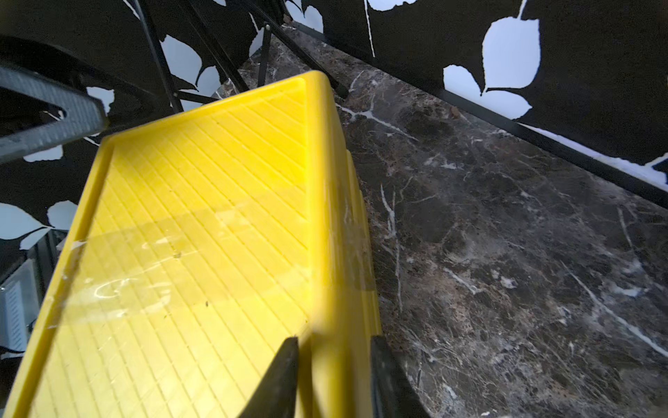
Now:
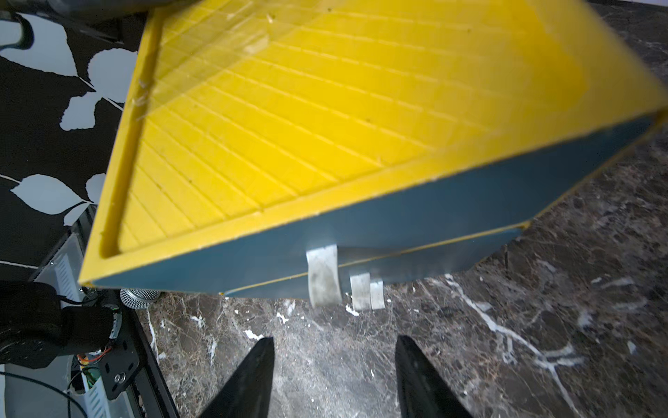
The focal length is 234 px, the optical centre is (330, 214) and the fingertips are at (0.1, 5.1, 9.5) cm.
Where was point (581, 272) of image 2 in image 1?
[475, 404]
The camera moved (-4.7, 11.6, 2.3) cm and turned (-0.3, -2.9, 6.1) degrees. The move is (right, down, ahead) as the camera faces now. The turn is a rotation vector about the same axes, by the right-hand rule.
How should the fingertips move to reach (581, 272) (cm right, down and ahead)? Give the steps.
In image 1: (475, 404)
Lens distortion: small, but non-square pixels can throw off triangulation
Depth ≈ 21.3 cm
Right of the camera ≈ 23.0 cm
Down from the camera ≈ 4.9 cm
Offset = (right, down, depth) - fingertips = (23.0, 4.9, 21.3) - (0.1, 5.1, 9.5) = (22.9, -0.2, 11.8) cm
Between the fingers? no
